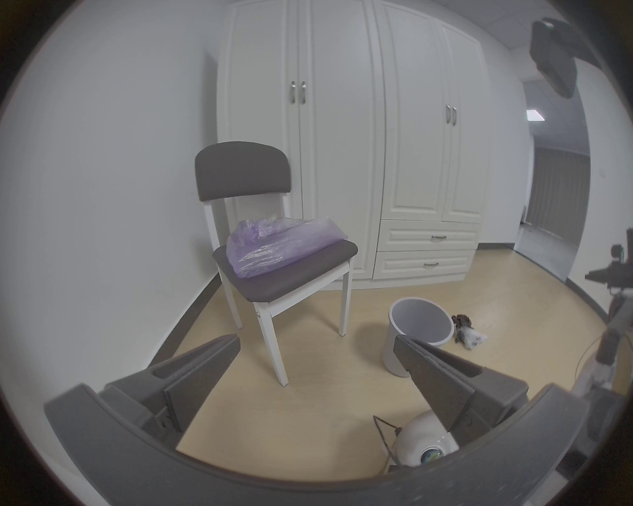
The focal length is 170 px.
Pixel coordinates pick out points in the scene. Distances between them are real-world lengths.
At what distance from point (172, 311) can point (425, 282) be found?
1471mm

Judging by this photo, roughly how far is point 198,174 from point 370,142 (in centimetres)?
71.8

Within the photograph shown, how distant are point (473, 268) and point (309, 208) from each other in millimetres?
1550

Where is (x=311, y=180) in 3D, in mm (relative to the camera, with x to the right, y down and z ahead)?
(-22, -342, 759)

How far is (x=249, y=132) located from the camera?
2.133 ft

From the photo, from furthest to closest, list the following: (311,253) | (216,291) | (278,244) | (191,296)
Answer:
(216,291) → (191,296) → (311,253) → (278,244)

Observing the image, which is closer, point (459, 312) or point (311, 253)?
point (311, 253)

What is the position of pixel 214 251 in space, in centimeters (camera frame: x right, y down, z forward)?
(-35.7, -0.8, 54.8)

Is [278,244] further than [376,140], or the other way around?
[376,140]

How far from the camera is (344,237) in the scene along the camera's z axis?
0.59 m

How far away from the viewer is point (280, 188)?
27.46 inches

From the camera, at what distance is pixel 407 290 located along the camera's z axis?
100.8 centimetres

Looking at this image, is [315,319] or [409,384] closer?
[409,384]

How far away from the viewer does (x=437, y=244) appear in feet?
2.99

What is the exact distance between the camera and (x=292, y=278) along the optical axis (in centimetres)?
37.1

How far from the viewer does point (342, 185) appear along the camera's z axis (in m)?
0.77

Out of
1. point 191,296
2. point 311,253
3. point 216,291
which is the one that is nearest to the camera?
point 311,253

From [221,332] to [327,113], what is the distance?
1.14 meters

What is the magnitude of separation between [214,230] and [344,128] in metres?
0.69

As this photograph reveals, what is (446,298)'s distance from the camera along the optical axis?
0.90 meters

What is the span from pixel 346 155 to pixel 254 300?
718 mm

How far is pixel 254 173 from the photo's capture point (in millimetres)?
589

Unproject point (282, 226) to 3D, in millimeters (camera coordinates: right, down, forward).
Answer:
(-122, -98, 602)
